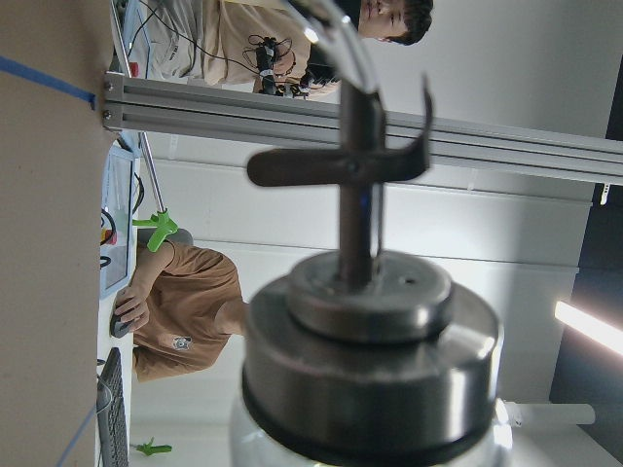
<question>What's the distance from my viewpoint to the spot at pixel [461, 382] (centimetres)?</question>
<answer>15.3 centimetres.</answer>
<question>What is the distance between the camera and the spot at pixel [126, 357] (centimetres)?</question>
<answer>123.5 centimetres.</answer>
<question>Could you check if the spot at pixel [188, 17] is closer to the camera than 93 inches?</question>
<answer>Yes.</answer>
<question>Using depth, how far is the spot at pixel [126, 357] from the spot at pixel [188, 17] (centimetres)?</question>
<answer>106.2 centimetres.</answer>
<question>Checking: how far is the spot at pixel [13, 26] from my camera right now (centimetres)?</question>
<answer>32.6 centimetres.</answer>
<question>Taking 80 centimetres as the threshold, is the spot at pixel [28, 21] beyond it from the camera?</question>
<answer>No.</answer>
